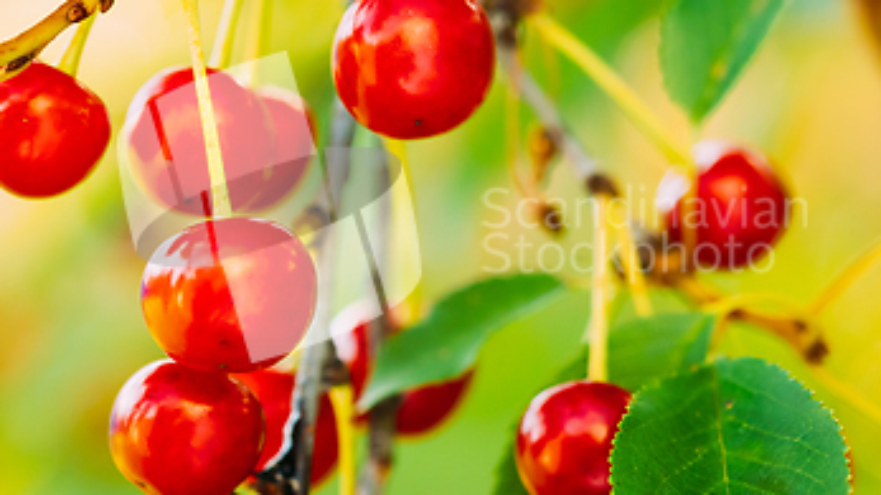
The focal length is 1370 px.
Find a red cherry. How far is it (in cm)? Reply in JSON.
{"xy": [229, 295], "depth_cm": 14.6}
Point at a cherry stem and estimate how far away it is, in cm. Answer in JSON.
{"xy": [204, 90], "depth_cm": 14.9}
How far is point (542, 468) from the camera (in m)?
0.171
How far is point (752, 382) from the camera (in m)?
0.173
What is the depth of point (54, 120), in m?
0.155
